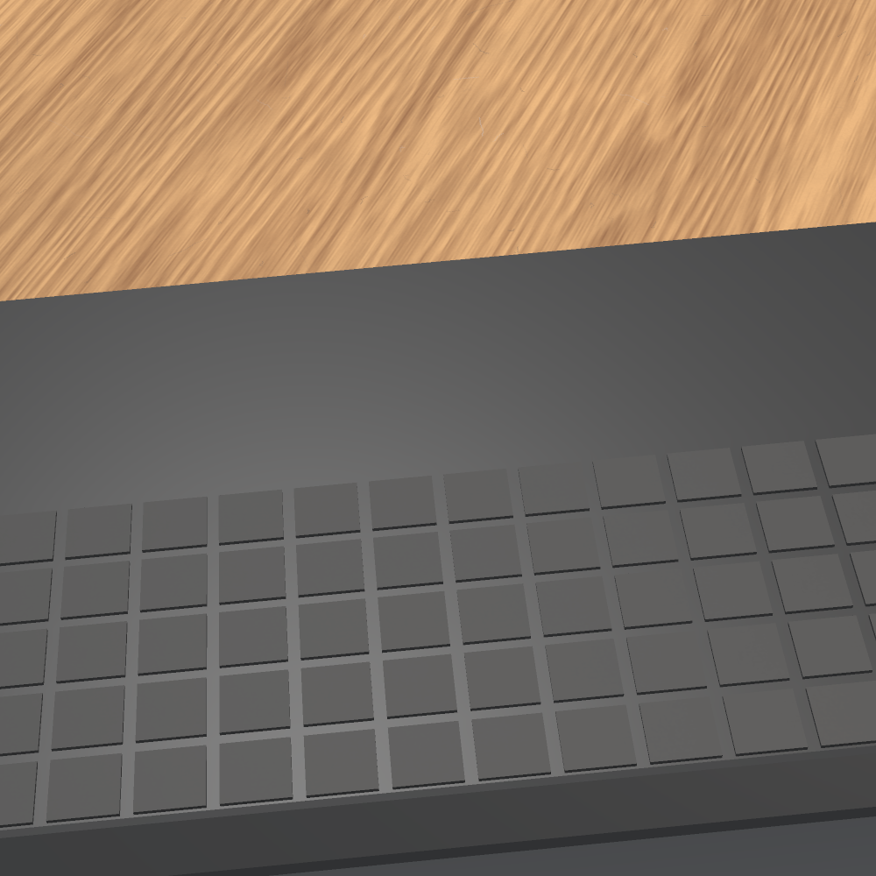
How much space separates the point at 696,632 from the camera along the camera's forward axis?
0.447 m

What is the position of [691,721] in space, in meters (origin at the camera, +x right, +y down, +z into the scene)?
(0.057, 0.063, 0.428)

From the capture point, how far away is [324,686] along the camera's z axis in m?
0.440

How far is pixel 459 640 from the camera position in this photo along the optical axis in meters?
0.448

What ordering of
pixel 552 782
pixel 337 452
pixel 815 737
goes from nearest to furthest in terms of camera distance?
1. pixel 552 782
2. pixel 815 737
3. pixel 337 452

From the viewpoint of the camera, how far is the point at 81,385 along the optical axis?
515 mm

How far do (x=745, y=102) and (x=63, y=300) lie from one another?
0.738 feet

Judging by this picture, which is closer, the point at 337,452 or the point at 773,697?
the point at 773,697

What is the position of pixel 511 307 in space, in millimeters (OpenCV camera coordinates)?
(20, -36, 528)

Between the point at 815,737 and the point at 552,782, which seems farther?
the point at 815,737

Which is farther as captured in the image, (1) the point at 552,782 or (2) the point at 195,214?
(2) the point at 195,214

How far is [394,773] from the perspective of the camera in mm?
422

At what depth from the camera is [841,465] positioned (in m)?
0.480

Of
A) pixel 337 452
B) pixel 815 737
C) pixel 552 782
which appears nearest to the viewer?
pixel 552 782

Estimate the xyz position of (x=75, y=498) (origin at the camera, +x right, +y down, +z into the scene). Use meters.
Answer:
(-0.092, 0.015, 0.486)

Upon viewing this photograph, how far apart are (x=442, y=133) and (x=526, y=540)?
0.183 meters

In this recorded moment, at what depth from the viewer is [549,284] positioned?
53.4cm

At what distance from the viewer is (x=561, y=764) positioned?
42.3 cm

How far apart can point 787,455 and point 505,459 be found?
2.80 inches

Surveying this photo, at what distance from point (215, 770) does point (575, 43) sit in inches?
12.11

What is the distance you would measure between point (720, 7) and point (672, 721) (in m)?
0.304

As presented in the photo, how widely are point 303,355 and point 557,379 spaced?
6.9cm

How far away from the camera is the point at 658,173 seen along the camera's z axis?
585mm
